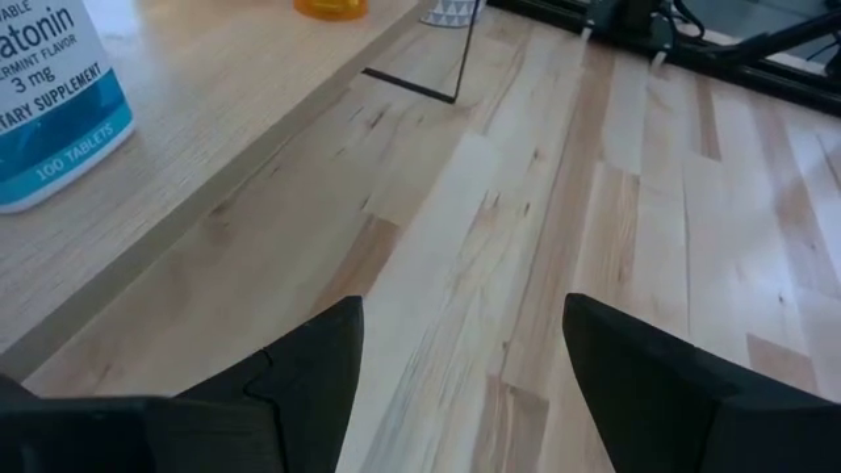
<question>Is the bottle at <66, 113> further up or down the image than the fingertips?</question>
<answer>up</answer>
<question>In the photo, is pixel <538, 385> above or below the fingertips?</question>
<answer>below</answer>
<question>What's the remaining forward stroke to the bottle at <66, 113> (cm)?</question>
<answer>2.1</answer>
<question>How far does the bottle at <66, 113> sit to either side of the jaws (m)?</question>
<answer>0.106 left</answer>
